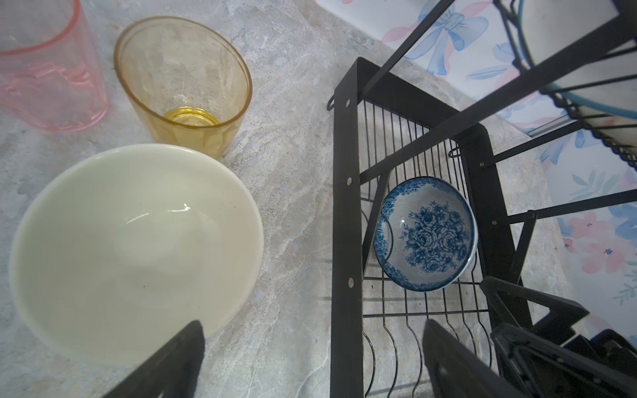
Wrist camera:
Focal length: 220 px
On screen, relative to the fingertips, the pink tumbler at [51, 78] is higher.
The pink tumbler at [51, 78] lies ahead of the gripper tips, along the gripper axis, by 0.094 m.
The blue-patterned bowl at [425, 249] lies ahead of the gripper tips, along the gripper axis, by 0.159 m.
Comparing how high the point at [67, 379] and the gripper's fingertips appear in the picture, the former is lower.
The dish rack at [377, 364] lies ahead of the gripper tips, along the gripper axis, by 0.092 m.
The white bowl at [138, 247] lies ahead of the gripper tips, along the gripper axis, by 0.074 m.
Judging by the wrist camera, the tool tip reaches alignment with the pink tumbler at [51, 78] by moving up.
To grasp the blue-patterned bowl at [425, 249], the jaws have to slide right.
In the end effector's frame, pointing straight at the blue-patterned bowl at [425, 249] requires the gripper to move down.
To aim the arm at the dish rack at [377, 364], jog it 0.076 m to the right and 0.184 m down.
